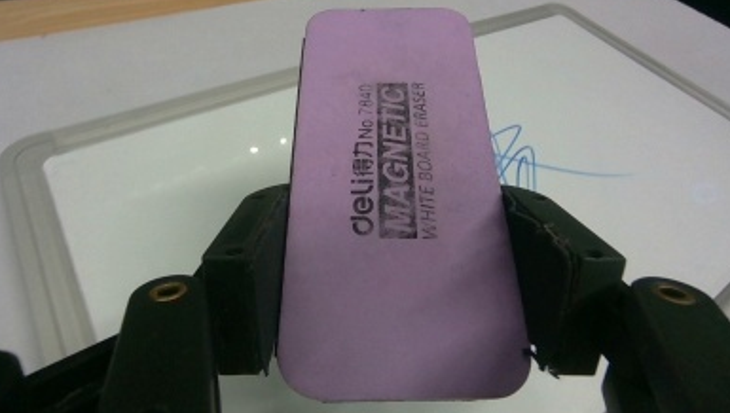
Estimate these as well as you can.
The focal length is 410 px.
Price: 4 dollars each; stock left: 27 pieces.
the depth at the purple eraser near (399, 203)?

Roughly 8.9 centimeters

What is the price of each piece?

Each piece costs 4 dollars.

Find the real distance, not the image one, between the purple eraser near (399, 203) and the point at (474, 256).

Roughly 1.9 centimeters

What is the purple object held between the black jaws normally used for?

Wiping marks off a whiteboard

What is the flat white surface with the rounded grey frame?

A whiteboard

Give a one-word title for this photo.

Gripping

